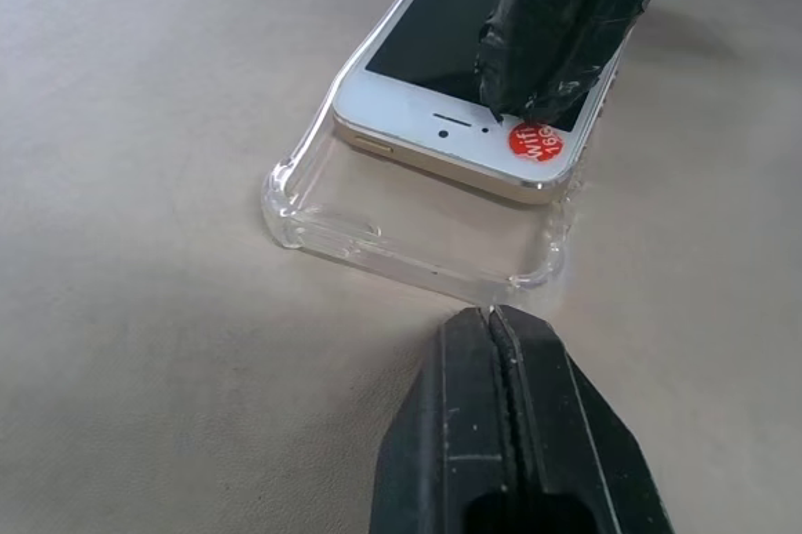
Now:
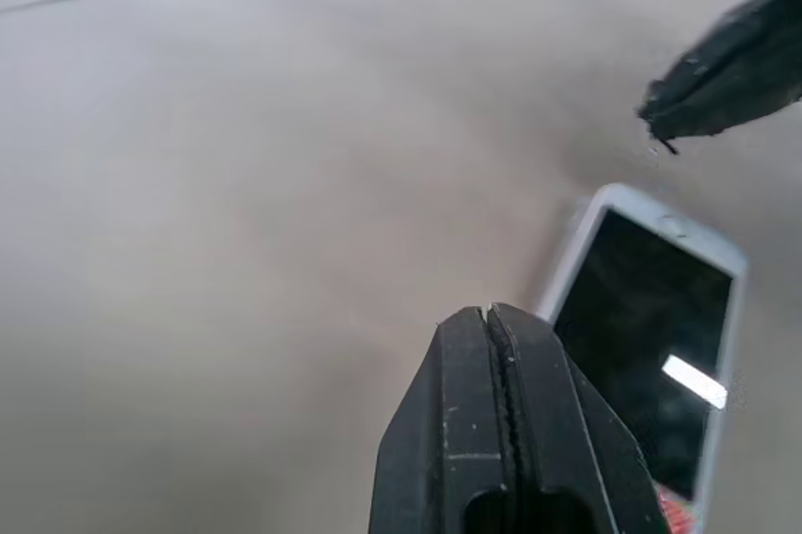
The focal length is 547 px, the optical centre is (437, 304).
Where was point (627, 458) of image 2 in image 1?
on the gripper
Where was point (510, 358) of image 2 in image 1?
on the gripper
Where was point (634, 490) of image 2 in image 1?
on the gripper
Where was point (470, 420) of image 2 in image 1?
on the gripper
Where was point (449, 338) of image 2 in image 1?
on the gripper
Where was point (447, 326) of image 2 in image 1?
on the gripper
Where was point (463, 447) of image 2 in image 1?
on the gripper
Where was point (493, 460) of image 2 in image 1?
on the gripper
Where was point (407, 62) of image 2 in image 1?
out of view
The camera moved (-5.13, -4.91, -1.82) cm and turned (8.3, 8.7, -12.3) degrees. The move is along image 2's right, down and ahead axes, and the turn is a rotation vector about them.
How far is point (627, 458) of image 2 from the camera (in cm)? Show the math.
Same point in image 1: it moves with the camera, so can't triangulate
Depth by eye ≈ 6.2 cm
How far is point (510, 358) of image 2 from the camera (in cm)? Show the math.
Same point in image 1: it moves with the camera, so can't triangulate
Depth by eye ≈ 7.3 cm
